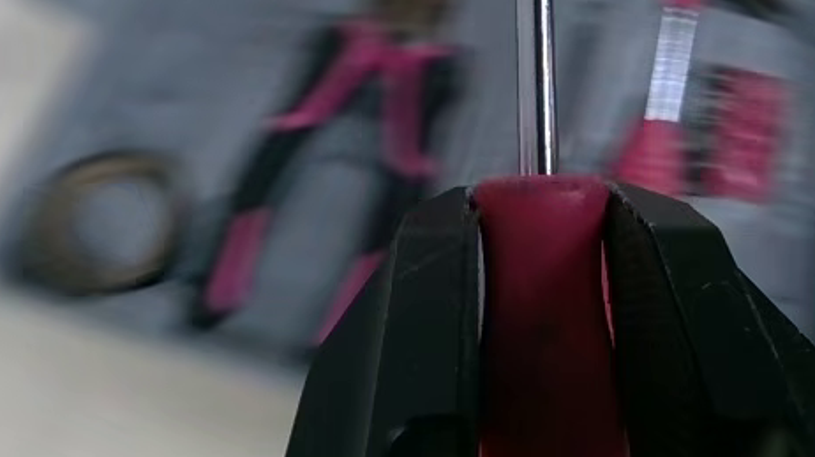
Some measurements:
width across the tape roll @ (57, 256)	41 millimeters.
